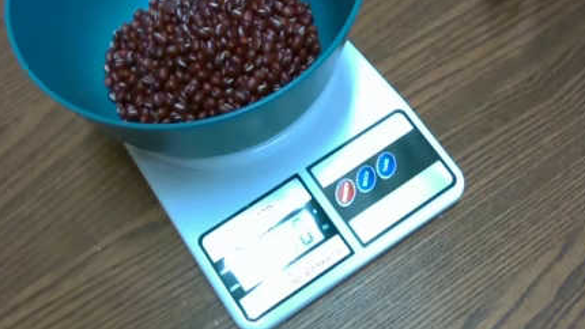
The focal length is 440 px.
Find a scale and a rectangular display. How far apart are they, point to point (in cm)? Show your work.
Scale: at (287, 211), depth ≈ 24.8 cm
Rectangular display: at (276, 245), depth ≈ 24.4 cm
Offset in the image plane ≈ 2.0 cm
Depth offset = 24.8 - 24.4 = 0.4 cm
Distance = √(offset in the image plane² + depth offset²) = √(2.0² + 0.4²) = 2.0 cm
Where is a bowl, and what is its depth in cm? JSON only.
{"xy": [64, 15], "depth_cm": 23.4}
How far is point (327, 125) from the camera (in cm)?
26.1
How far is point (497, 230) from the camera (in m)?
0.256
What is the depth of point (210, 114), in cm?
22.5
